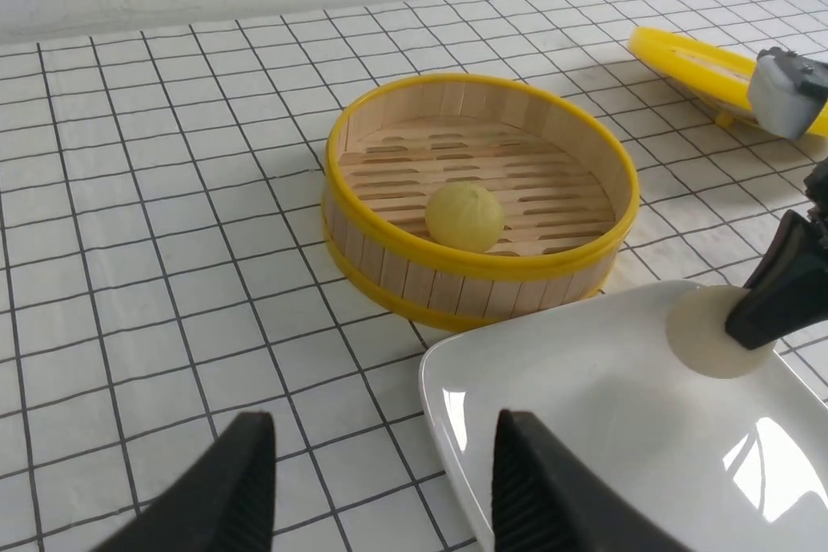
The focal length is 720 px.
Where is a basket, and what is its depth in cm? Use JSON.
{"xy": [441, 128], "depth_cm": 60.4}
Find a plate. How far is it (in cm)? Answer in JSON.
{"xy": [729, 457], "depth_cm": 43.3}
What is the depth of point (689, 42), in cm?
73.2
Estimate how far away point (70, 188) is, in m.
0.562
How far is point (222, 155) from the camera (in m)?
0.607
